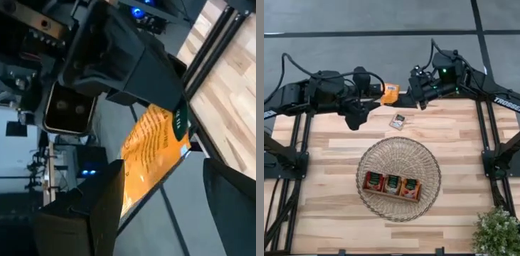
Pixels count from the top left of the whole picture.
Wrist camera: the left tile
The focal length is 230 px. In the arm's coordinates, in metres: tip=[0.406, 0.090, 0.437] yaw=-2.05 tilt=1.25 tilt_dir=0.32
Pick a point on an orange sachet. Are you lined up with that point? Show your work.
Orange sachet: pixel (153, 153)
Going straight down, the gripper lands at: (166, 170)
Gap right in the image ≈ -0.009 m
Gap up in the image ≈ 0.011 m
Image right, in the arm's axes = (cos(yaw), sin(yaw)) = (cos(-2.05), sin(-2.05)) = (-0.461, -0.887)
Image up, in the arm's axes = (-sin(yaw), cos(yaw)) = (0.887, -0.461)
Move = gap right × image right + gap up × image up = -0.009 × (-0.461, -0.887) + 0.011 × (0.887, -0.461) = (0.014, 0.003) m
New position = tip + move = (0.406, 0.090) + (0.014, 0.003) = (0.420, 0.093) m
Distance to move = √(0.014² + 0.003²) = 0.014 m
Lined up (within 0.02 m)? 0.014 < 0.02, so yes
